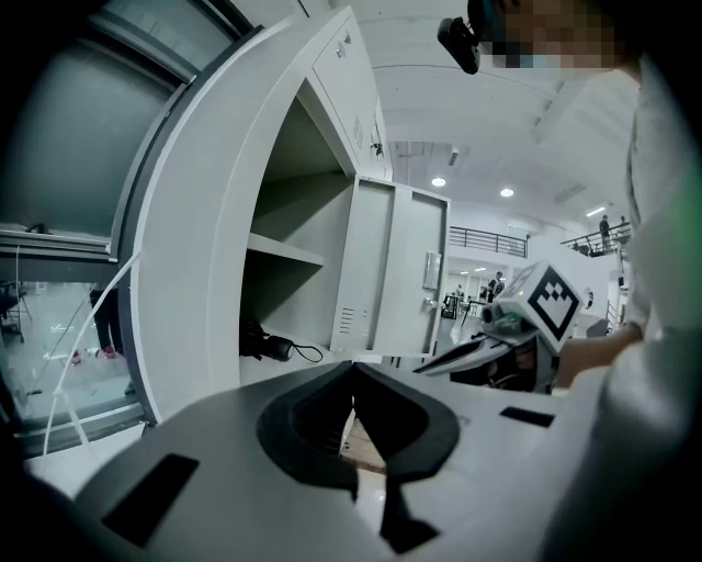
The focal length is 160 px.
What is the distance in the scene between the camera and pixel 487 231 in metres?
4.942

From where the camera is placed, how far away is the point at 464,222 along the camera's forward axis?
523.5cm

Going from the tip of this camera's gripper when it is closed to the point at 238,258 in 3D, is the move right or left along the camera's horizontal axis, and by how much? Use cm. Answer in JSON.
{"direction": "left", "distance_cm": 10.2}

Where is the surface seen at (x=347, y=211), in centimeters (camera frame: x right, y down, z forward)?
(-1.2, -16.6, 38.4)

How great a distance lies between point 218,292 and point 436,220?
45.9cm

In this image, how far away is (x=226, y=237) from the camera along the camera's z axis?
0.351 feet

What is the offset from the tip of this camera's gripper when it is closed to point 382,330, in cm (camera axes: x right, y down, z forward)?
(6.3, 6.8, 26.9)

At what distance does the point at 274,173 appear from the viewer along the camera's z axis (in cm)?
41.5

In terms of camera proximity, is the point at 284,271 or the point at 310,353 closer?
the point at 310,353

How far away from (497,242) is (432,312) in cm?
716.9

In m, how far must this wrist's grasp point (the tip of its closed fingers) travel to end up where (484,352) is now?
0.124

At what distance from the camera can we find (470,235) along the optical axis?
5.336 m

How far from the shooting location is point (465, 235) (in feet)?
17.505

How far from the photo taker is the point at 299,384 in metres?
0.074

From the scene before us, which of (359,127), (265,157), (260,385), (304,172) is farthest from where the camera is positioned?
(304,172)

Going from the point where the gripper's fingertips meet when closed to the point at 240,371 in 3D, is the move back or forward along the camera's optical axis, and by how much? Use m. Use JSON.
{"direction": "forward", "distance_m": 0.110}

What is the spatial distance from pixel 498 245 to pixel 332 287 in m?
7.408

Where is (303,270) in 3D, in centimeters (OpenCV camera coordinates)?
(-12.5, -2.3, 41.4)

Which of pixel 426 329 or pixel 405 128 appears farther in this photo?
pixel 405 128

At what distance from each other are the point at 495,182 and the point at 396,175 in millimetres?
3336

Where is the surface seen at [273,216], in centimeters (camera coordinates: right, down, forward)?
(-23.7, -19.1, 45.7)

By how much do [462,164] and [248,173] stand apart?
6.040 m

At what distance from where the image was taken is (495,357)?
0.379 feet

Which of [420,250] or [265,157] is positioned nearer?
[265,157]

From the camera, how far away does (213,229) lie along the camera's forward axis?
0.321ft

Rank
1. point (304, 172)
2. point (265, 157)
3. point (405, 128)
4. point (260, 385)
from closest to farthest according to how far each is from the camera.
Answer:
point (260, 385)
point (265, 157)
point (304, 172)
point (405, 128)

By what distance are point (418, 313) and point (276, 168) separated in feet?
1.765
